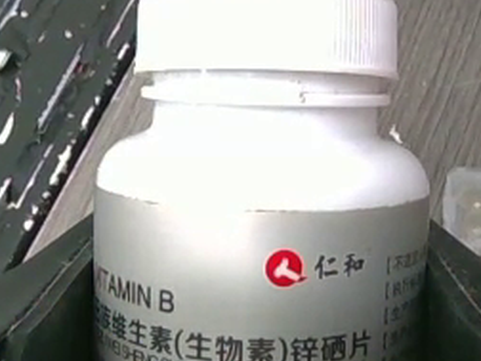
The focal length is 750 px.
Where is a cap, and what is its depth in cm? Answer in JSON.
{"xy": [266, 25], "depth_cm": 9.5}
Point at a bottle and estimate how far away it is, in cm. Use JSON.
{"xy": [262, 222], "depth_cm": 9.1}
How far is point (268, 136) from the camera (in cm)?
9.6
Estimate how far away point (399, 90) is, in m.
0.306
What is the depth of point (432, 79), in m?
0.306
